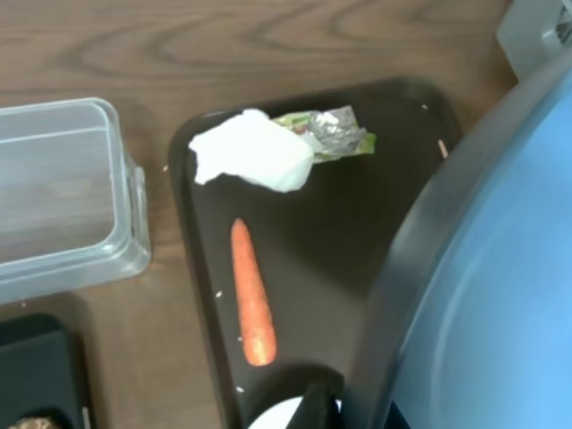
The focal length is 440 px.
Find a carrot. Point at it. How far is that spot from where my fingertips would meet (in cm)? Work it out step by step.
Where the fingertips would meet: pixel (343, 402), depth ≈ 9.5 cm
Carrot: pixel (255, 313), depth ≈ 37.9 cm
Ahead = object depth - fingertip depth = 37.9 - 9.5 = 28.4 cm
Right of the fingertips ≈ -7.8 cm
Down from the fingertips ≈ 2.5 cm
Total distance = √(ahead² + right² + down²) = √(28.4² + (-7.8)² + 2.5²) = 29.6 cm
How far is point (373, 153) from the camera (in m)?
0.47
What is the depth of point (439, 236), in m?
0.07
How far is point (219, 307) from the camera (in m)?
0.40
